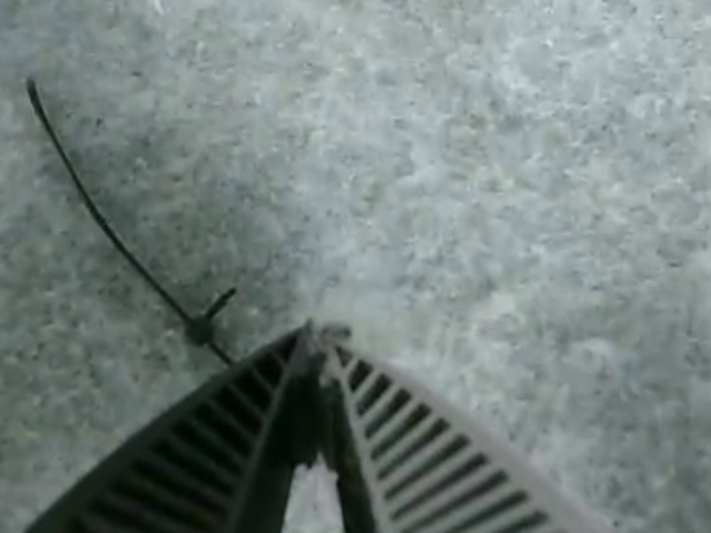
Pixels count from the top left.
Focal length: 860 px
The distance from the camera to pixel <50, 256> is 183 mm.
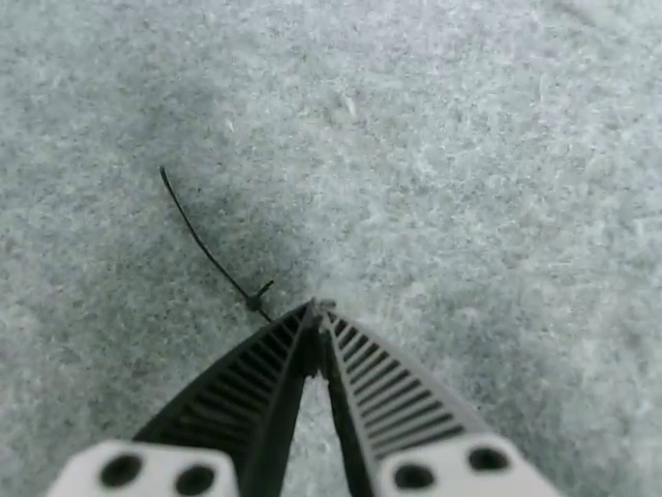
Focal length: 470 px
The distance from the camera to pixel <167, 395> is 167 mm.
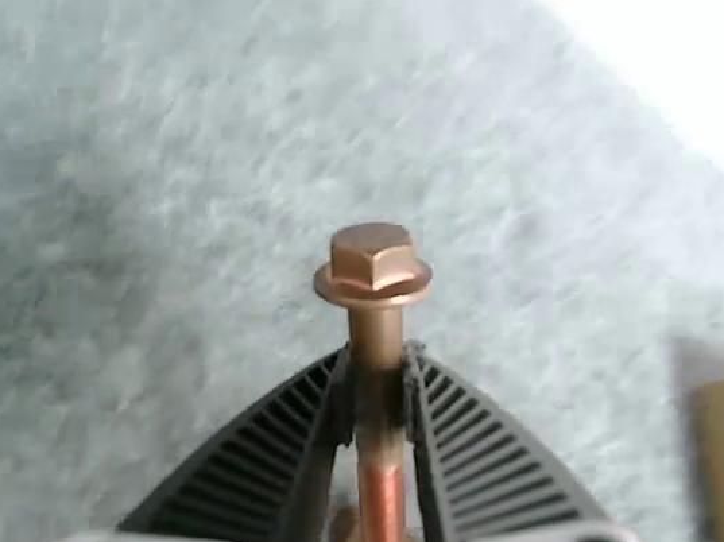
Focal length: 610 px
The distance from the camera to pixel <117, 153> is 196 mm.
